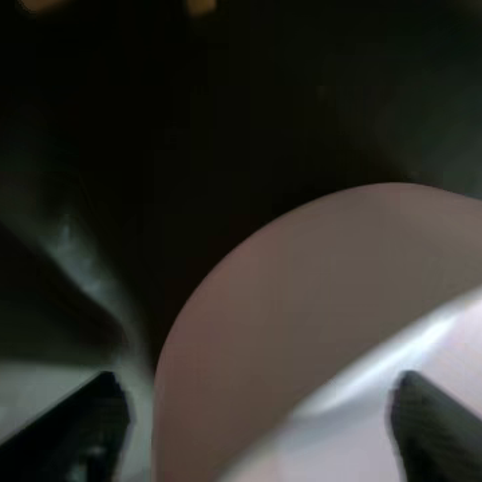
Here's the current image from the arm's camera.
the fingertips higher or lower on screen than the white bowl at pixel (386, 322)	Lower
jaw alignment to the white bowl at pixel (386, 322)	Right by 1.9 centimeters, up by 3.6 centimeters
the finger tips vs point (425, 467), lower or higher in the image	Higher
